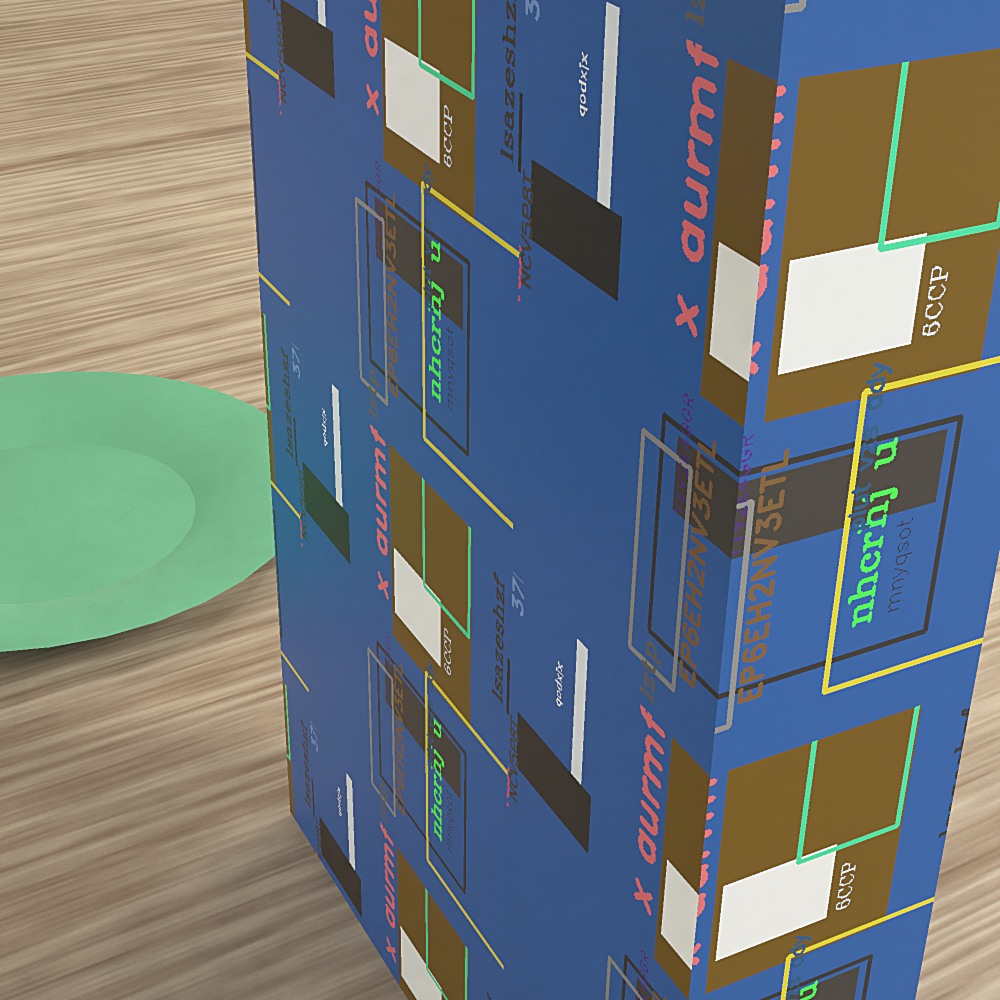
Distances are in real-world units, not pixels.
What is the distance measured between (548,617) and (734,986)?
0.070m

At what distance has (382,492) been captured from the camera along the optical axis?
369 millimetres

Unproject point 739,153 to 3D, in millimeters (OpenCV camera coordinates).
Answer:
(31, -45, 224)

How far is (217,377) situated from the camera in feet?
2.404

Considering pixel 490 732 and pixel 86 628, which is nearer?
pixel 490 732

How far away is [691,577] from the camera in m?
0.260

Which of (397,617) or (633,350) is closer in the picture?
(633,350)

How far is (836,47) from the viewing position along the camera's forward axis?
21.6 centimetres

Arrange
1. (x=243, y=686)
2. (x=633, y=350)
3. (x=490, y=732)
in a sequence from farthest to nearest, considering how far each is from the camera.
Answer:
(x=243, y=686), (x=490, y=732), (x=633, y=350)

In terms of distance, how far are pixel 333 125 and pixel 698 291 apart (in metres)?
0.131

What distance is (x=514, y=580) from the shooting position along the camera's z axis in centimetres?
31.8

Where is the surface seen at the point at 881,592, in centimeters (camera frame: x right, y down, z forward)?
(5.8, 1.4, 26.7)

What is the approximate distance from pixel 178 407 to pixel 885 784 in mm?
443

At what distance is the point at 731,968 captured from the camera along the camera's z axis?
29.4cm

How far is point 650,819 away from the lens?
0.952 ft

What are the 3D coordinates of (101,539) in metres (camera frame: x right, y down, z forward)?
(-0.140, 0.014, 0.612)

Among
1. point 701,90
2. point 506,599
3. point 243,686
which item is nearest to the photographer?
point 701,90

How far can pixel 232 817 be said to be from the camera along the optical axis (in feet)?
1.616

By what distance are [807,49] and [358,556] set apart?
203 millimetres

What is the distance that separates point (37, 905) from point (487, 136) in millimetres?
269

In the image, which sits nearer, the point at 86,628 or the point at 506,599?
the point at 506,599

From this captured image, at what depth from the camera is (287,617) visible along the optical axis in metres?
0.453

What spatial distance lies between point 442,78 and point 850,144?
96mm
